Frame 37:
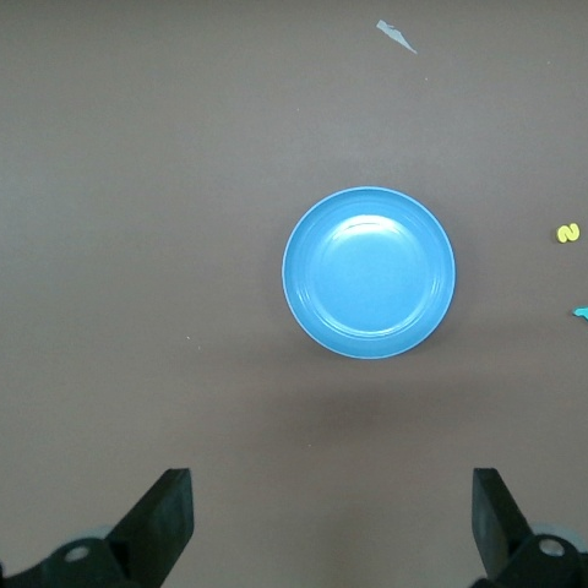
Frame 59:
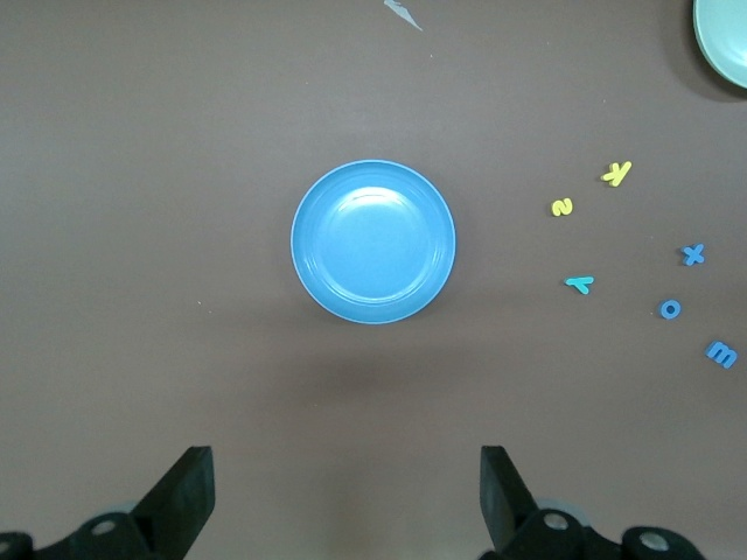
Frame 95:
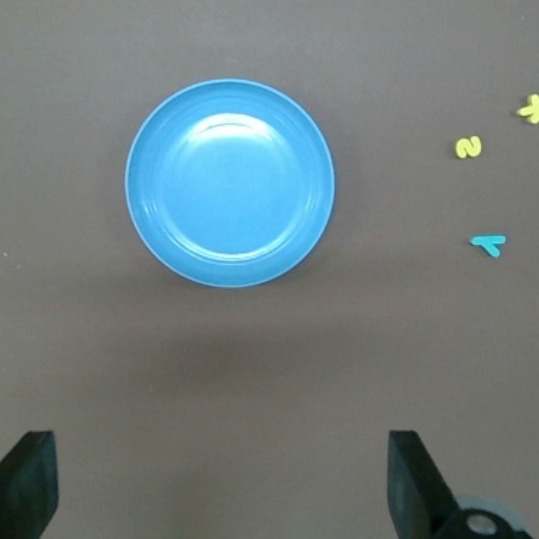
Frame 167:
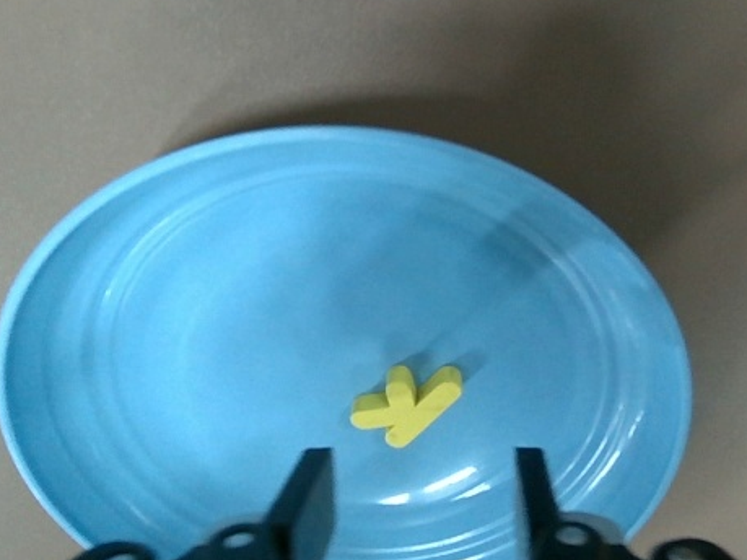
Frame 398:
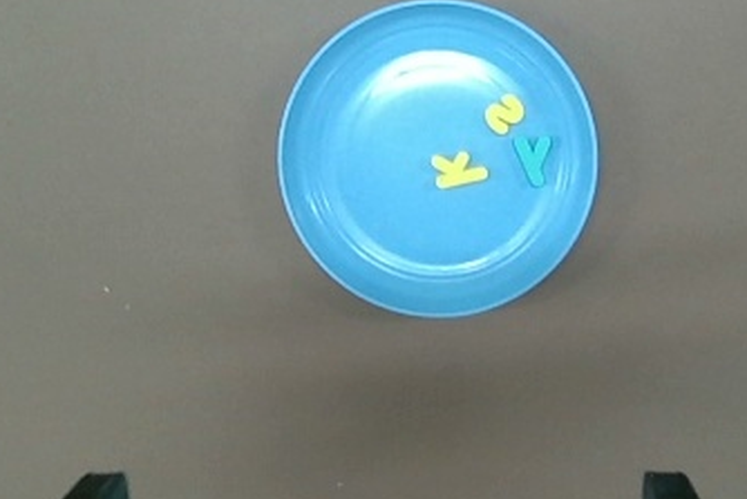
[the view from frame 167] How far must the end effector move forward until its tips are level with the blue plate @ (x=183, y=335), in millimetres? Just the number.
26
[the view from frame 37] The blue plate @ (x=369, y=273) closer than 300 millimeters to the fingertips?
No
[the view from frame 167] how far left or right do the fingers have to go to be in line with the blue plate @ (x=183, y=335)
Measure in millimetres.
left: 73
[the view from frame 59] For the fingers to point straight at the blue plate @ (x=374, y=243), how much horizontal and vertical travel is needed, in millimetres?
right: 6 / up: 79
